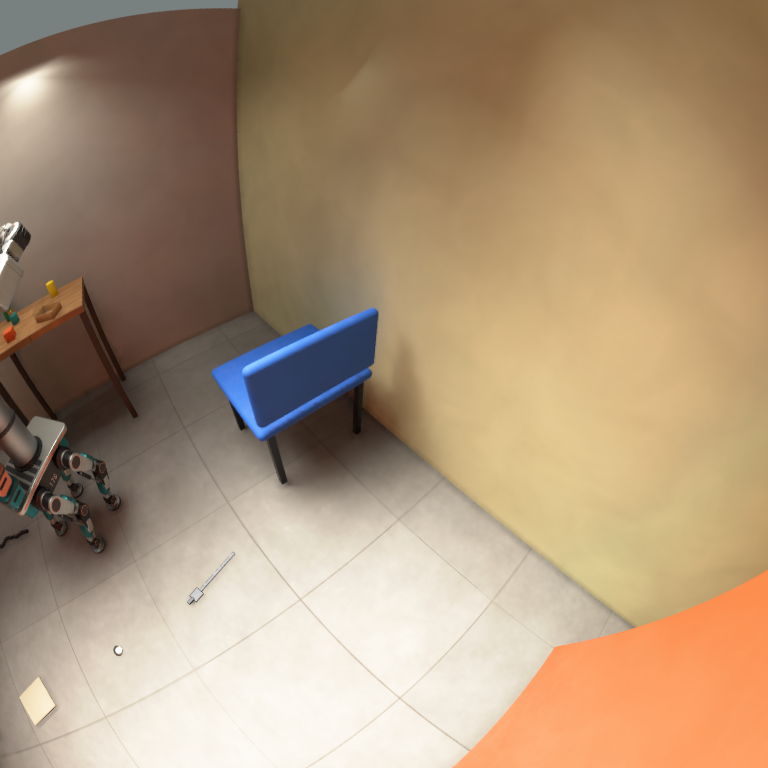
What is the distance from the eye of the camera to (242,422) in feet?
5.817

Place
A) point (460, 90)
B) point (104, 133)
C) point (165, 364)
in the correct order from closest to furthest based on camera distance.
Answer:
point (460, 90), point (104, 133), point (165, 364)

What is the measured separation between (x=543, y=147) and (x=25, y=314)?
8.249 feet

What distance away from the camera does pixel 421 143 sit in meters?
0.921

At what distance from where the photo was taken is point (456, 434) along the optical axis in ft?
4.908

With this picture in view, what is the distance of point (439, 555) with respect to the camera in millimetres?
1409

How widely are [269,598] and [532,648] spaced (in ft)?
3.880

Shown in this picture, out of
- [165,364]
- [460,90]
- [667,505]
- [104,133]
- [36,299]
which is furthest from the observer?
[165,364]

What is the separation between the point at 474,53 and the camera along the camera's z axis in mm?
615

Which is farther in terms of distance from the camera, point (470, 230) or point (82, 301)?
point (82, 301)

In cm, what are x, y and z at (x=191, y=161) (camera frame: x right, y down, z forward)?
(-121.9, -140.9, 156.9)

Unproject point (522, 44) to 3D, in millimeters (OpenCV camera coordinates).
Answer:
(369, -904, 515)

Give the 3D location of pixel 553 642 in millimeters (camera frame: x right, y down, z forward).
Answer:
(772, 1177, 1083)

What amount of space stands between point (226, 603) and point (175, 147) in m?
2.490

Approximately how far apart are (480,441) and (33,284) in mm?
2676

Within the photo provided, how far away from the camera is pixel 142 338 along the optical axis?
2.015m

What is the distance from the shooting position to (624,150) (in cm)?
52.4

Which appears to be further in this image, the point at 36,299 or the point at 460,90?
the point at 36,299

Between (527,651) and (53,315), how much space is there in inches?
107.64

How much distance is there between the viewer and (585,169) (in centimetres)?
62.6

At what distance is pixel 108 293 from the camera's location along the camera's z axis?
1643 mm

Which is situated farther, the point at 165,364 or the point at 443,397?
the point at 165,364

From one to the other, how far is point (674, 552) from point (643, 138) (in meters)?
1.352
